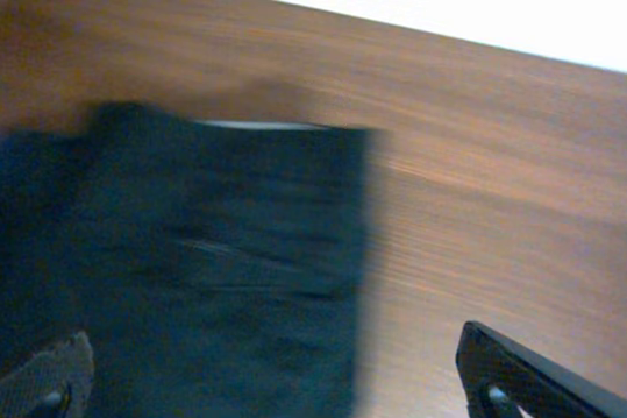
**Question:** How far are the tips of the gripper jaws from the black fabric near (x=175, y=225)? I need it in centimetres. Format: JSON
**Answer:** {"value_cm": 22.3}

